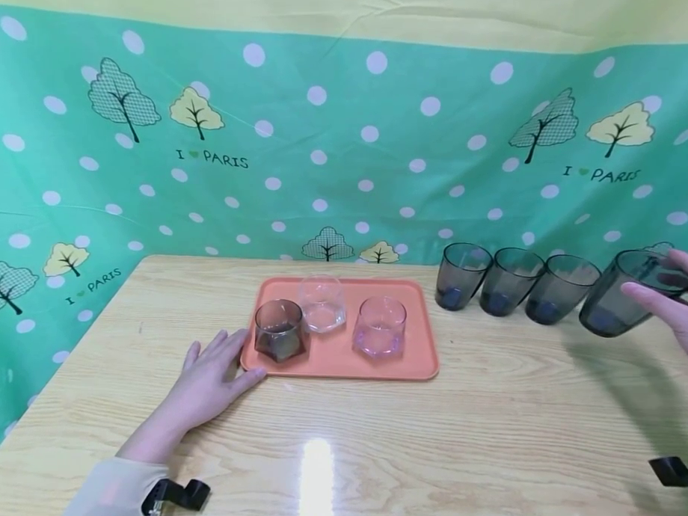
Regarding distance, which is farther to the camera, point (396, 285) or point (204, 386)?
point (396, 285)

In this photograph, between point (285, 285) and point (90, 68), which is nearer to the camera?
point (90, 68)

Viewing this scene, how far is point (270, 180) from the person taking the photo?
0.573m

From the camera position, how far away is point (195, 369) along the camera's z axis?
1.499 ft

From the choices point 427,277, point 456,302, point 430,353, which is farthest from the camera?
point 427,277

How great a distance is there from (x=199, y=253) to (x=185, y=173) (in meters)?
0.218

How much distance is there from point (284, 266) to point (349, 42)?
1.455 ft

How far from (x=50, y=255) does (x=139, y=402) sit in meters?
0.331

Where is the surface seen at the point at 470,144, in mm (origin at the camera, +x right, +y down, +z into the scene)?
(188, -187, 526)

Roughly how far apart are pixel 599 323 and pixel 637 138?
0.960ft

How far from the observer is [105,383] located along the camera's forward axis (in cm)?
50.2

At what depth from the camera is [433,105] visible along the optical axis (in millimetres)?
482

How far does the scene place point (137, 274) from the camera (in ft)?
2.270

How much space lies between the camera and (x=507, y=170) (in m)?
0.578

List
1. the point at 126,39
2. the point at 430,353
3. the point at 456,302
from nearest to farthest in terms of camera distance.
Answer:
the point at 126,39 < the point at 430,353 < the point at 456,302

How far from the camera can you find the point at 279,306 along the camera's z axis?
55.2cm

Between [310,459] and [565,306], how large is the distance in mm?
471

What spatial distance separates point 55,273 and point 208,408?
0.416 meters

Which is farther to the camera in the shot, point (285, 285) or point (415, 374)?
point (285, 285)

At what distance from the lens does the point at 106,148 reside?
549 mm

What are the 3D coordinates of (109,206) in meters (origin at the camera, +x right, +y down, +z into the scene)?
(-0.439, -0.106, 0.631)

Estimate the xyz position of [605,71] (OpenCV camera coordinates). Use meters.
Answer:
(0.353, -0.280, 0.487)

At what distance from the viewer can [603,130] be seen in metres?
0.537
